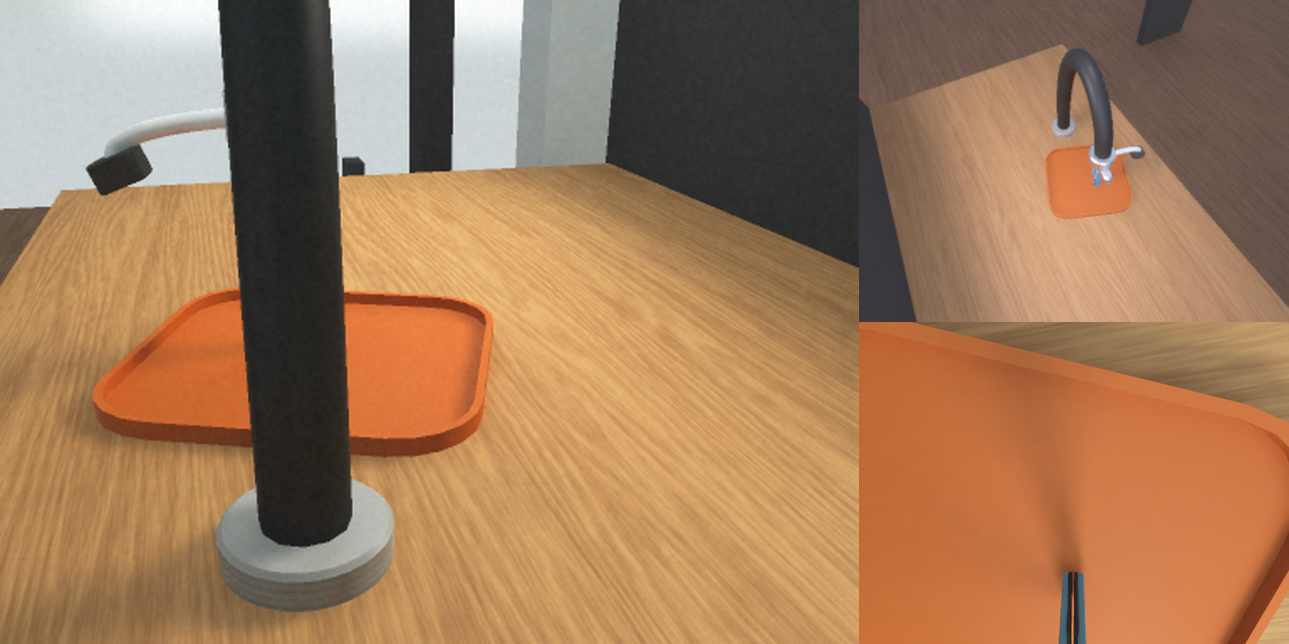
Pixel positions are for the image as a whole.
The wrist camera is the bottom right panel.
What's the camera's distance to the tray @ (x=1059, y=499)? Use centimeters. 14.3 cm
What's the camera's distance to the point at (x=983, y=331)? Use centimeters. 12.0 cm
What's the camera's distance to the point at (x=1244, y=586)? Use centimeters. 16.1 cm
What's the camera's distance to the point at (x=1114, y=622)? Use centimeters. 17.1 cm
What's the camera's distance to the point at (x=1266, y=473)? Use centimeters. 13.7 cm
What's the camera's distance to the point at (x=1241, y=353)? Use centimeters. 12.2 cm
